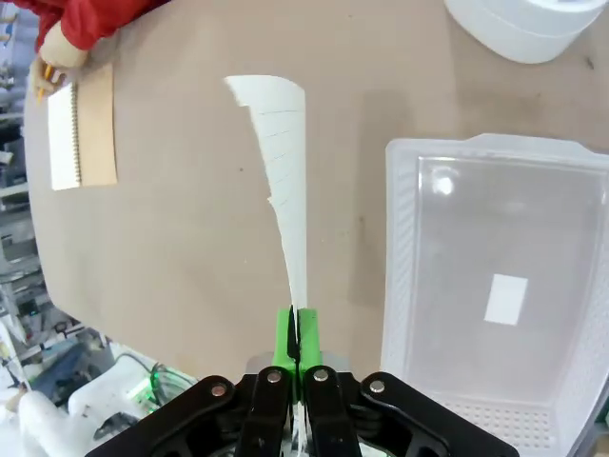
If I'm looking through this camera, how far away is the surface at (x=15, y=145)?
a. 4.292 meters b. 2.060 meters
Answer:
b
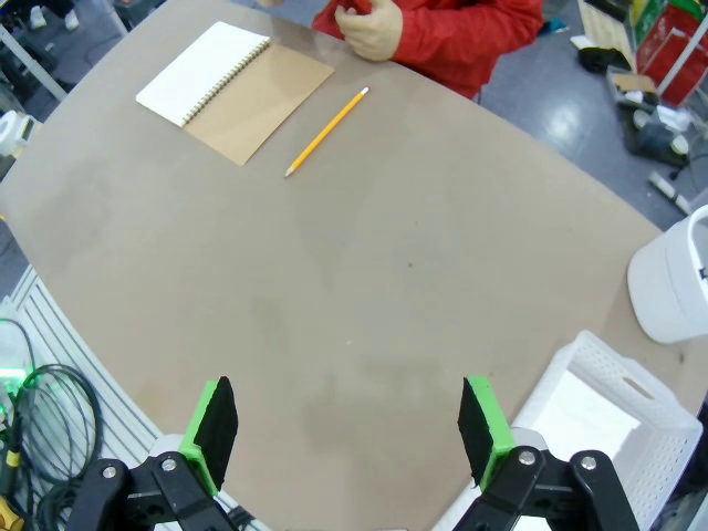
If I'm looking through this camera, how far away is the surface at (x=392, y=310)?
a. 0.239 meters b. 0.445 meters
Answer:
b
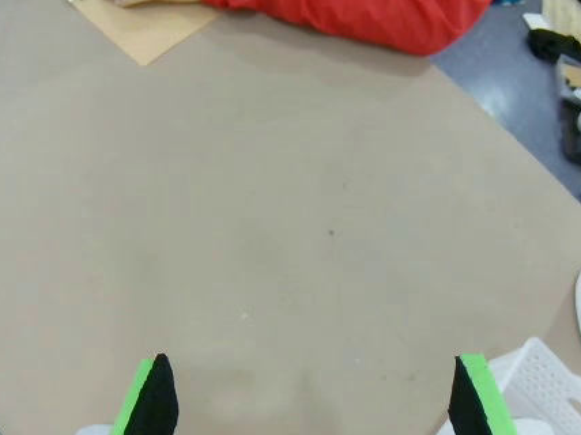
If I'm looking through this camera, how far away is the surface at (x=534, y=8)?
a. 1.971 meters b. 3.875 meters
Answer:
a
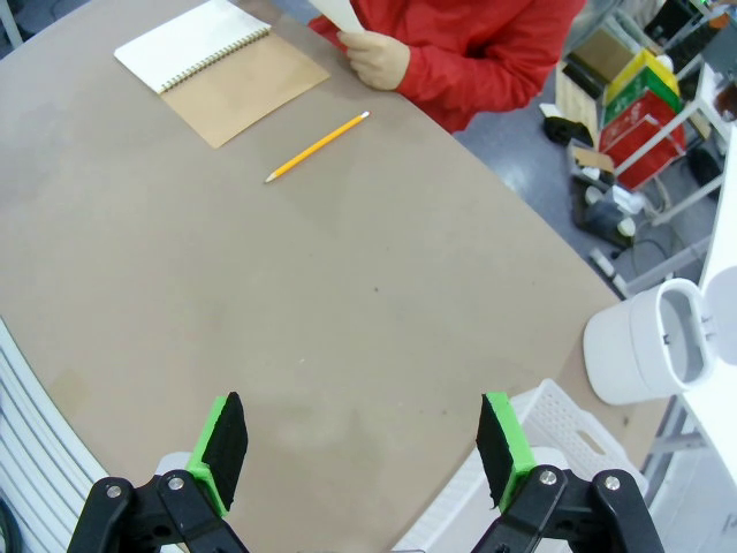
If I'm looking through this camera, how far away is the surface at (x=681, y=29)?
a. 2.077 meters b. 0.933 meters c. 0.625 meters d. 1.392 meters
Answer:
a
